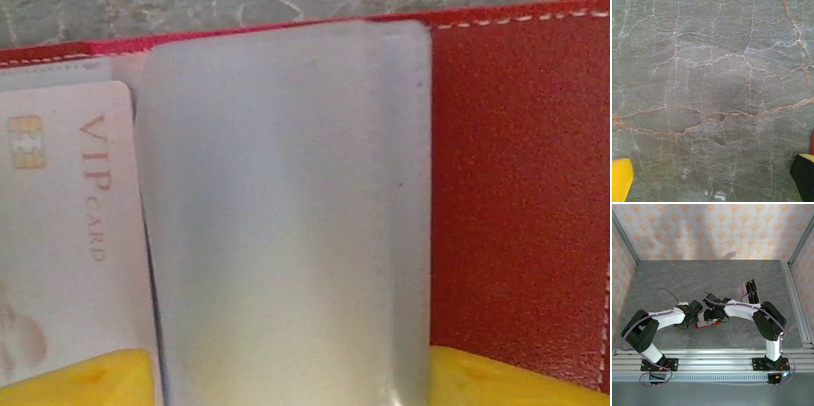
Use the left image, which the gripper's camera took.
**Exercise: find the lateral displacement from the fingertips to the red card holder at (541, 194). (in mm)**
Right by 46 mm

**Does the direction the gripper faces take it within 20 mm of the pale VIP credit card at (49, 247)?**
No

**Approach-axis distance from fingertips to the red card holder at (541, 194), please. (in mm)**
13 mm

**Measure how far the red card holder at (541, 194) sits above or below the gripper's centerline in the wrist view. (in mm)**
Up by 29 mm

